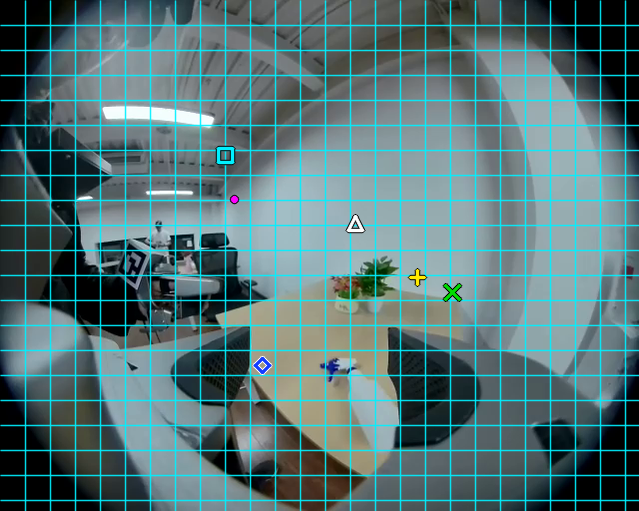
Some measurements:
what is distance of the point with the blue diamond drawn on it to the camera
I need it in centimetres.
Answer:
approx. 43.1 cm
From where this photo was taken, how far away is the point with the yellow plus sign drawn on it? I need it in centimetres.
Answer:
approx. 101.5 cm
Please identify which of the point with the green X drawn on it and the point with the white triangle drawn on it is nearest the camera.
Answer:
the point with the green X drawn on it
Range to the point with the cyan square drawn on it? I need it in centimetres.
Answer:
approx. 296.4 cm
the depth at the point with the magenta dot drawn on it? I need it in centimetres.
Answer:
approx. 362.5 cm
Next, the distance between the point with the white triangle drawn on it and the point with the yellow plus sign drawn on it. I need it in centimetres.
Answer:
approx. 70.0 cm
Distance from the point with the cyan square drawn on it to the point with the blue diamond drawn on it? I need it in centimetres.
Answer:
approx. 439.1 cm
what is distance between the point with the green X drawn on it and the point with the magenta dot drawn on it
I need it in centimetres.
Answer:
approx. 463.6 cm
